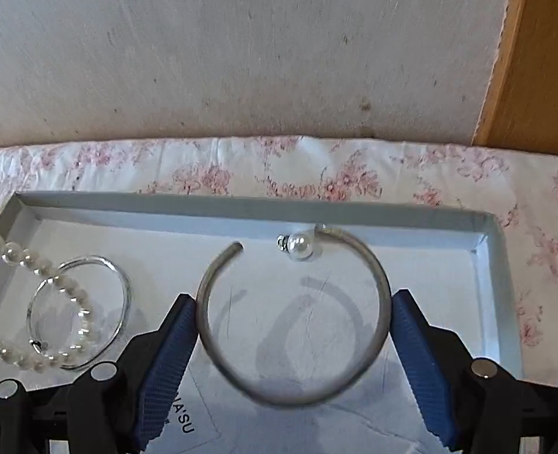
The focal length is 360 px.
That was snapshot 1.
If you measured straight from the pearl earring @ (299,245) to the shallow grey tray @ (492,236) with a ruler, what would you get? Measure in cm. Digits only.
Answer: 9.3
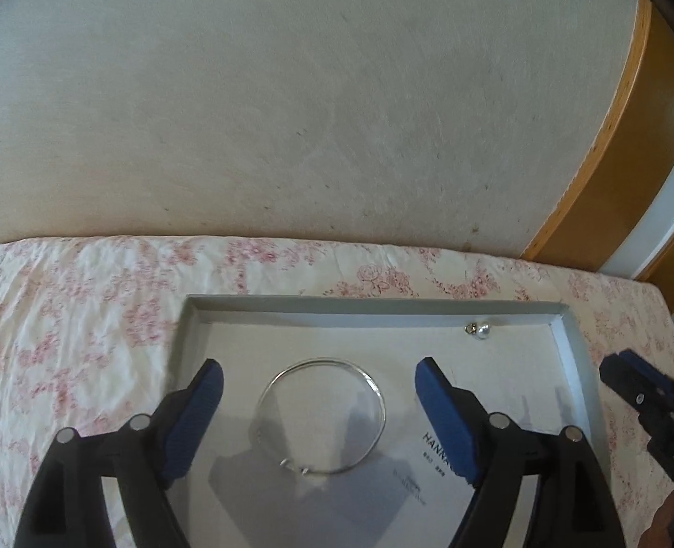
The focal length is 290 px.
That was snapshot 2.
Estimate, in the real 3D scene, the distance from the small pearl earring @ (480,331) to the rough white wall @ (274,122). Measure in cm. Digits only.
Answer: 20.4
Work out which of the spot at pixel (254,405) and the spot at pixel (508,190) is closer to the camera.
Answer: spot at pixel (254,405)
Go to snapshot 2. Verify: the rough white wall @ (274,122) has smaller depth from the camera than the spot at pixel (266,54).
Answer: Nope
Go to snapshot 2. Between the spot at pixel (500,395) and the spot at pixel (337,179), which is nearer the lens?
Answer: spot at pixel (500,395)
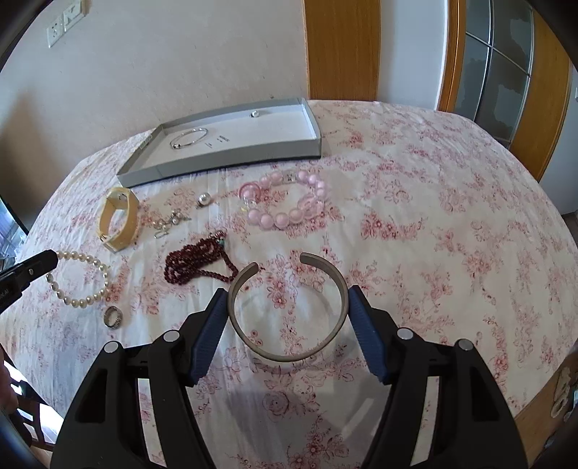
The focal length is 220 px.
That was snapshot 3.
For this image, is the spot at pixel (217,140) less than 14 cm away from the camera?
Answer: Nope
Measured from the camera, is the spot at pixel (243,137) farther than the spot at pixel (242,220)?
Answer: Yep
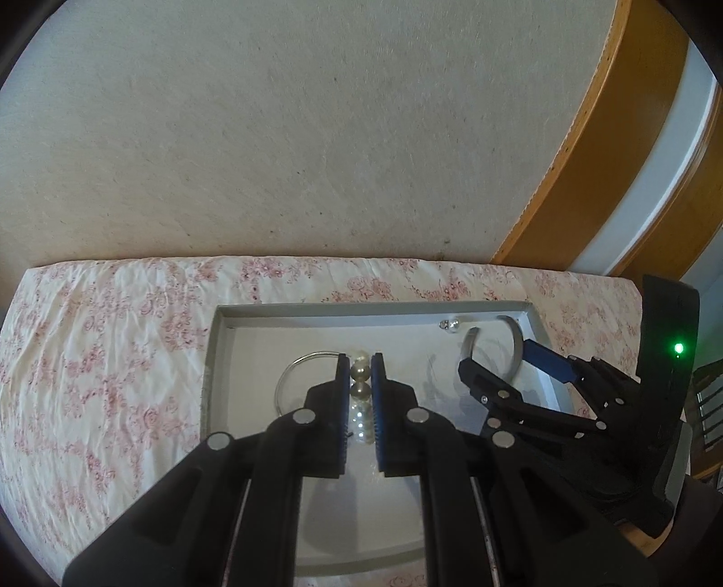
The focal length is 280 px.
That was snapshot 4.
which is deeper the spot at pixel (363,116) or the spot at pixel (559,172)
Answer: spot at pixel (559,172)
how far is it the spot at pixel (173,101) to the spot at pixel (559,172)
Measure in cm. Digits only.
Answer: 36.2
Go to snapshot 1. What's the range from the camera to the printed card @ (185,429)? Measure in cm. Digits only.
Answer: 13.7
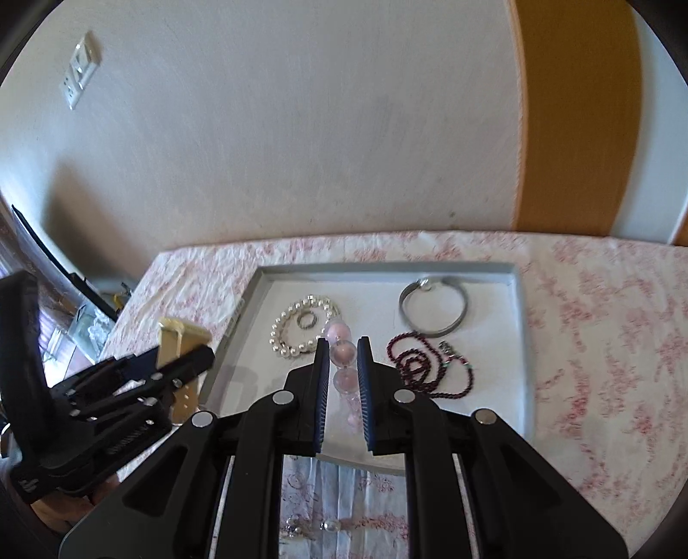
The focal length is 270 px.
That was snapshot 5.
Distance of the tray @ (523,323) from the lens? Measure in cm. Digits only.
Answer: 18.9
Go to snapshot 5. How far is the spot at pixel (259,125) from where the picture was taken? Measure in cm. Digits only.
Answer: 26.6
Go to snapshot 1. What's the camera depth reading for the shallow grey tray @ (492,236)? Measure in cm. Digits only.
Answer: 14.6
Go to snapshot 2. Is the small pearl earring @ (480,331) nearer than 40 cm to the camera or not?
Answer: Yep
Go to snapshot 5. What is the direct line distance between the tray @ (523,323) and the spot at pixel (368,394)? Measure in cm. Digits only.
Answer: 18.5
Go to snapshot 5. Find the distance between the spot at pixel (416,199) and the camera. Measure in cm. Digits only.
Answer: 30.7
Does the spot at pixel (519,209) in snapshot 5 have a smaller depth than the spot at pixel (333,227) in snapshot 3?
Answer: Nope
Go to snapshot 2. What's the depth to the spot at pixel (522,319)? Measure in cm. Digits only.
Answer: 19.8
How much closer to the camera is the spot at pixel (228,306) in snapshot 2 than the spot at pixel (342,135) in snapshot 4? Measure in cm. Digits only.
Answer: 2.9
